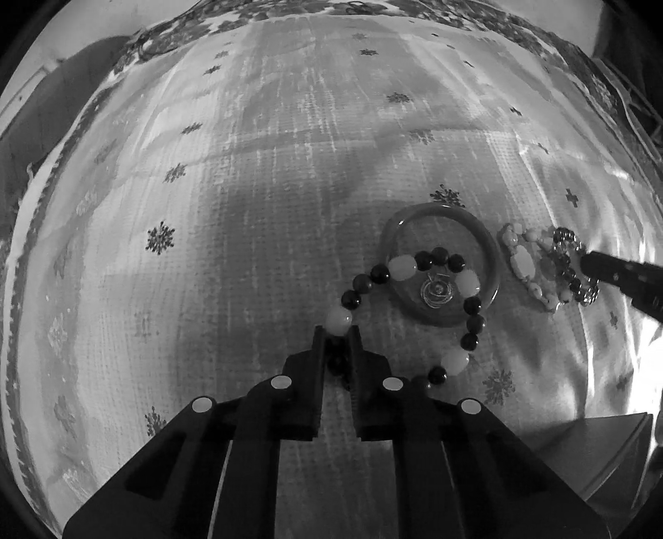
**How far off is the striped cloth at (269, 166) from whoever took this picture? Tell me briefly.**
15.5cm from the camera.

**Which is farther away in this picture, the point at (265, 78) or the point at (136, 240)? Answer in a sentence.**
The point at (265, 78) is further.

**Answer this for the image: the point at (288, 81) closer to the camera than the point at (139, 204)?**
No.

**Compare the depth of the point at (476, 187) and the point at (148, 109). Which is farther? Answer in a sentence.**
The point at (148, 109), it's more distant.

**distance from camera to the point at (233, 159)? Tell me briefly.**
15.8cm or so.

